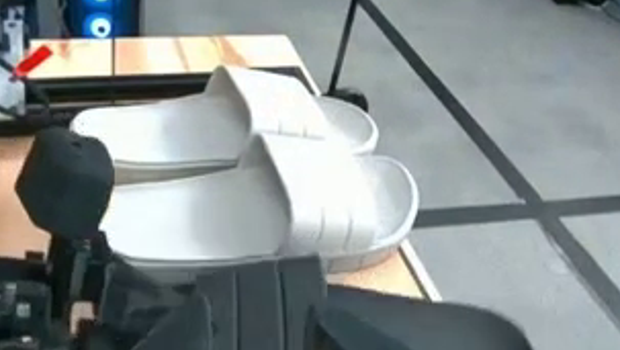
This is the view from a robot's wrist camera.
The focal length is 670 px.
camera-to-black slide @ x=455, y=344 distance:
45.4 cm
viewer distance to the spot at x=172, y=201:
47.5 cm
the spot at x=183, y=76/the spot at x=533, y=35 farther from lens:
The spot at x=533, y=35
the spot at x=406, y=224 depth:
50.5 cm
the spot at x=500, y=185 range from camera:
224.5 cm
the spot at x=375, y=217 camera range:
48.0 cm
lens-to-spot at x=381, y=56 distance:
278.9 cm
